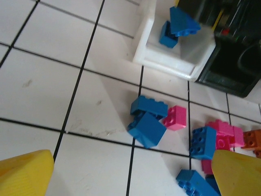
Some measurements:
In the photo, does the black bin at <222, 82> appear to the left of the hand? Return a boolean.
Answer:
false
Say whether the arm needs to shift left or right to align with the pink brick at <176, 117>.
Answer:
right
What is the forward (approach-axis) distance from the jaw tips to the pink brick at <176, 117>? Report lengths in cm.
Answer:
13.5 cm
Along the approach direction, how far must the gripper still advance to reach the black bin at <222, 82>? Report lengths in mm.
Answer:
210 mm
